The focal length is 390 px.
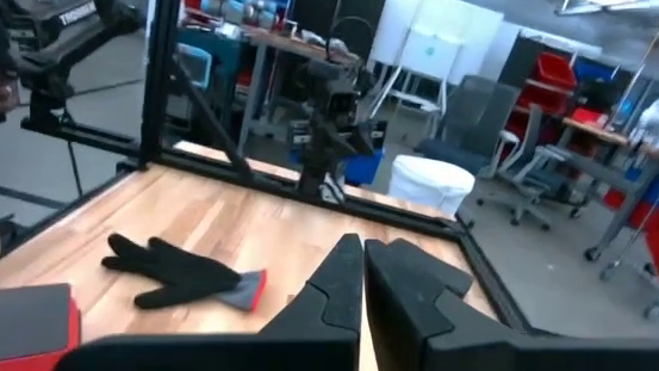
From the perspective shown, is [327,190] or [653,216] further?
[653,216]

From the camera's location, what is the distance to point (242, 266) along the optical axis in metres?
0.601

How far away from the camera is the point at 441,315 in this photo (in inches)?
2.52

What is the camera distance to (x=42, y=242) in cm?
52.4

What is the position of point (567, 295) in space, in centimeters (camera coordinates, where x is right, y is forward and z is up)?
(156.8, 251.5, -72.2)

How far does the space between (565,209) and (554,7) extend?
93.44 inches

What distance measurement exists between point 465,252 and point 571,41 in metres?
4.838

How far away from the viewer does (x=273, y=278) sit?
1.948ft

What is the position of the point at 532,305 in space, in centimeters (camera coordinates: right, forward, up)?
(120.1, 226.9, -71.4)

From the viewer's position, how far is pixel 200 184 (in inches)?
32.28

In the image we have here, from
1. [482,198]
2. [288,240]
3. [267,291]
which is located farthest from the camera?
[482,198]

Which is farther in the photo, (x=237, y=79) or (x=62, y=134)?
(x=237, y=79)

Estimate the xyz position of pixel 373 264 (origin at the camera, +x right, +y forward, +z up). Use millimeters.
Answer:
(10, 88, -18)

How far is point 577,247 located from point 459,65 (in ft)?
8.105

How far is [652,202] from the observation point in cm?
286.7

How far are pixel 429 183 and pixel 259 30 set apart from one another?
5.049 ft

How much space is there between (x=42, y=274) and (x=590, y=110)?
469.6 cm

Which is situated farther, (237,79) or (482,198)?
(482,198)

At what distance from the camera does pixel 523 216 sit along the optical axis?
146.64 inches

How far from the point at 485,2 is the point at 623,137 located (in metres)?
2.303

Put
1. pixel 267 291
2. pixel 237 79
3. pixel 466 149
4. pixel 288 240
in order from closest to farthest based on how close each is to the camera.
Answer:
pixel 267 291 < pixel 288 240 < pixel 237 79 < pixel 466 149

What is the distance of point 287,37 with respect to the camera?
2.574 m

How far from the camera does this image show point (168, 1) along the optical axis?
723mm
